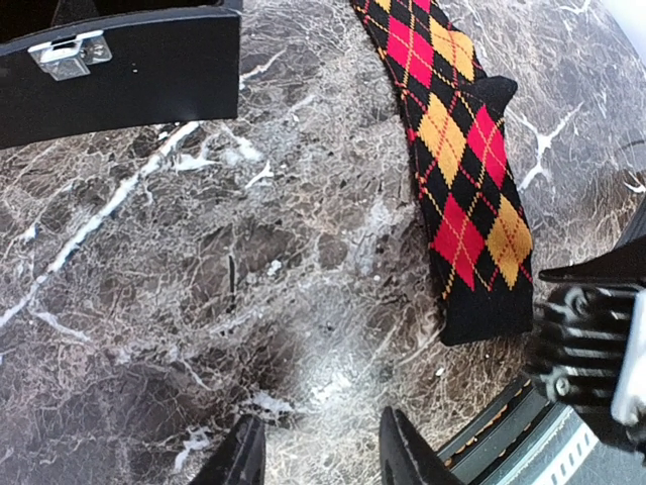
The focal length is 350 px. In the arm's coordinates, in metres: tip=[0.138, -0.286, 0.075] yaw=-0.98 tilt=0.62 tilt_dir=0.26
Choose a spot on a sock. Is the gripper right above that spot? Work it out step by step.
Sock: at (451, 106)
Spot straight below the gripper: (288, 377)
Error right in the image ≈ 0.099 m
Error up in the image ≈ 0.150 m
Image right, in the arm's axes = (cos(yaw), sin(yaw)) = (cos(-0.98), sin(-0.98)) = (0.557, -0.830)
Image up, in the arm's axes = (-sin(yaw), cos(yaw)) = (0.830, 0.557)
Move = error right × image right + error up × image up = 0.099 × (0.557, -0.830) + 0.150 × (0.830, 0.557) = (0.180, 0.001) m
New position = tip + move = (0.138, -0.286) + (0.180, 0.001) = (0.318, -0.285) m
Distance to move = √(0.180² + 0.001²) = 0.180 m
Lined up (within 0.02 m)? 0.180 ≥ 0.02, so no
